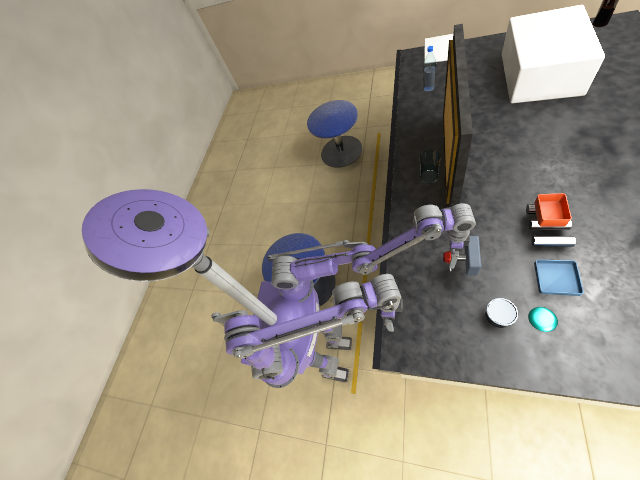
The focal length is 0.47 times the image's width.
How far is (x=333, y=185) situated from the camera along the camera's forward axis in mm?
2878

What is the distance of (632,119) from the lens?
59.34 inches

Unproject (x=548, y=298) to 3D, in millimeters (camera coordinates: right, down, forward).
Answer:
(897, 230, 1230)

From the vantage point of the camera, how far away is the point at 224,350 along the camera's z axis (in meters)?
2.372

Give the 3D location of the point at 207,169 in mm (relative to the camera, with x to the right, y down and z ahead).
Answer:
(-1247, -782, 3473)

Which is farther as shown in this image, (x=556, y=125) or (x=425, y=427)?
(x=425, y=427)

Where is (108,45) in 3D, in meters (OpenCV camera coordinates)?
(-1.681, -1.546, 2.490)

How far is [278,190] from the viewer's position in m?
3.031

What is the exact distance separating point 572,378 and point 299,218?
2.120 metres

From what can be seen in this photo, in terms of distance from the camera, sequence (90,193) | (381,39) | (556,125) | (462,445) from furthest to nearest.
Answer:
(381,39), (90,193), (462,445), (556,125)

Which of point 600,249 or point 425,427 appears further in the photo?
point 425,427

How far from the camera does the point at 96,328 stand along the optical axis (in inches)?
95.46

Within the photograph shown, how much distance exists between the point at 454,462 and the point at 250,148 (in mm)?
3197

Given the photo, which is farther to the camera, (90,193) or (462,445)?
(90,193)

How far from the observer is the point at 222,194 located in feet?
10.540

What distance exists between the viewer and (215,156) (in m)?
3.548

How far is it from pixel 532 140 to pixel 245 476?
8.267ft

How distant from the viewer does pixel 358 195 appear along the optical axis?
2747 millimetres

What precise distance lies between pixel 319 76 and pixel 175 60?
1.575 m

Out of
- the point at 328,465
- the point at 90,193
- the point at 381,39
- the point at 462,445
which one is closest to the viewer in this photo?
the point at 462,445

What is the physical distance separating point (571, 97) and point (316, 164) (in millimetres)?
1961

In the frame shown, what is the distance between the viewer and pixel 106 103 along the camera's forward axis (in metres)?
2.480

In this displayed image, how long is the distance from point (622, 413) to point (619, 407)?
0.114 meters
